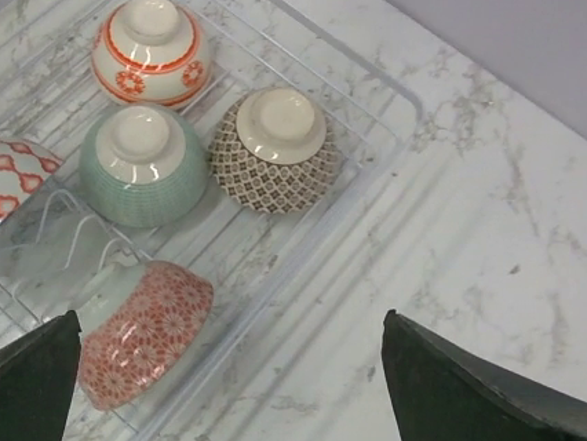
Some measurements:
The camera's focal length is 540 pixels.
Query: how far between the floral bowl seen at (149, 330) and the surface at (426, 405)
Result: 230 mm
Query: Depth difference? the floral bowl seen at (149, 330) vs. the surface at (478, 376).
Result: 213 mm
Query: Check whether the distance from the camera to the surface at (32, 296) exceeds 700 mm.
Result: no
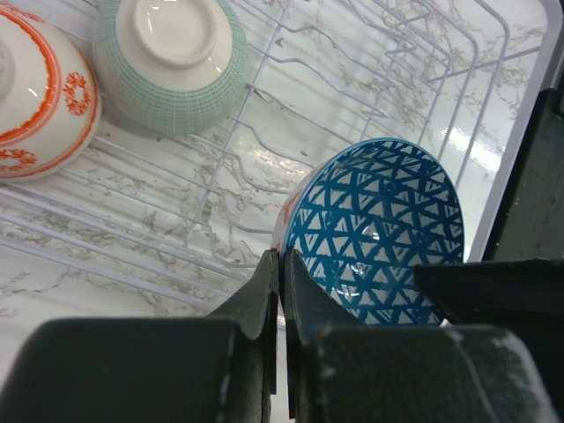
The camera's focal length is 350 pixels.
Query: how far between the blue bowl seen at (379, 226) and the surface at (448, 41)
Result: 281 mm
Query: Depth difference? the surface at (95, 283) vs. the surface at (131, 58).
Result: 58 mm
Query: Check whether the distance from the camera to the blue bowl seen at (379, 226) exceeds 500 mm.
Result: no
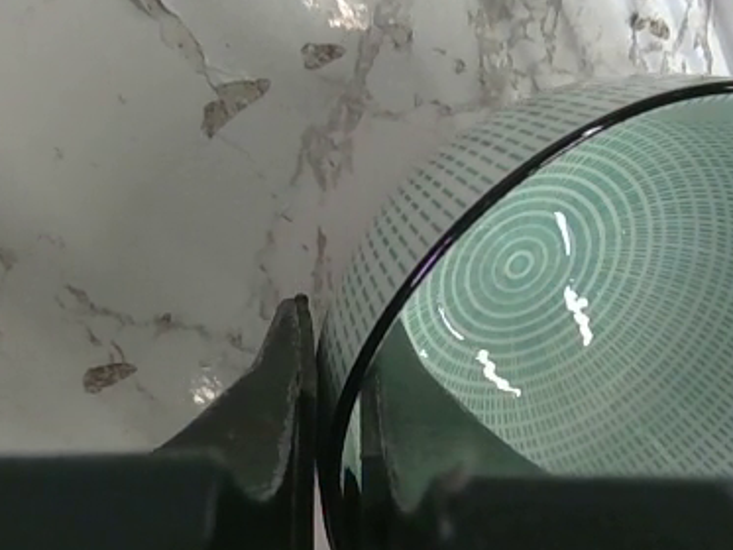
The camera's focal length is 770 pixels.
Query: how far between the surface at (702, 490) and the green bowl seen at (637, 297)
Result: 147 mm
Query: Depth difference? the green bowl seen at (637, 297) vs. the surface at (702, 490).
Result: 139 mm
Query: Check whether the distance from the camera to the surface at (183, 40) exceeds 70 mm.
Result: yes
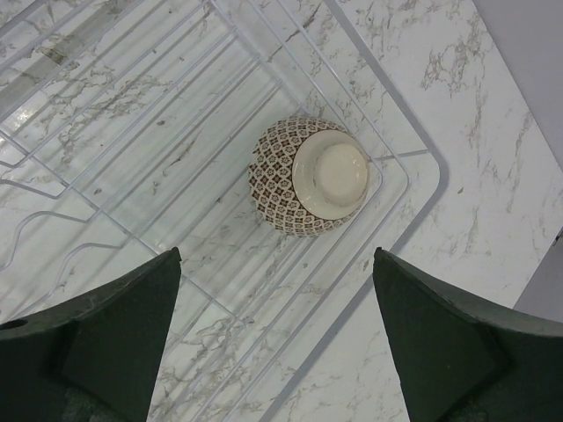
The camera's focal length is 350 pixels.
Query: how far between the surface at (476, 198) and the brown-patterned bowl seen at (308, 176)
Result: 319 mm
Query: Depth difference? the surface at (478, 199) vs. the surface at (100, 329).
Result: 386 mm
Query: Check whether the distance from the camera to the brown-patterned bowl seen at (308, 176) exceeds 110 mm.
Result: yes
